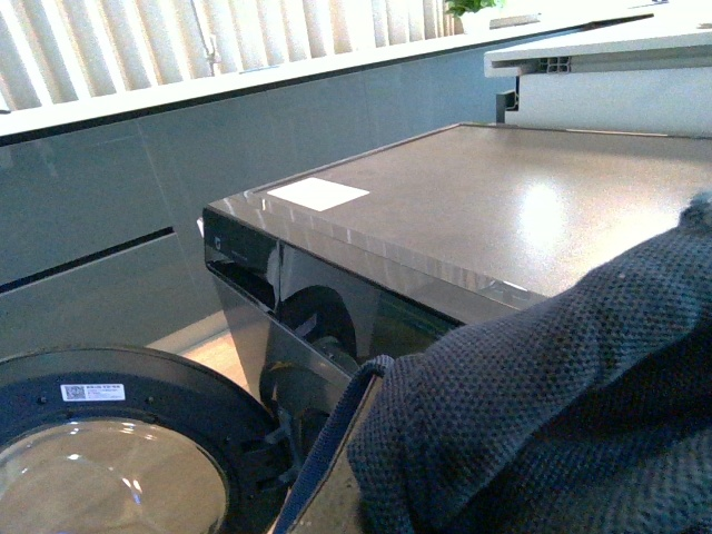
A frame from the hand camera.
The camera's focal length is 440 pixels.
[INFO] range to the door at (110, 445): 55.0 centimeters
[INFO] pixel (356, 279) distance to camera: 34.9 centimeters
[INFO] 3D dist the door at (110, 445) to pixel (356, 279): 42.5 centimeters
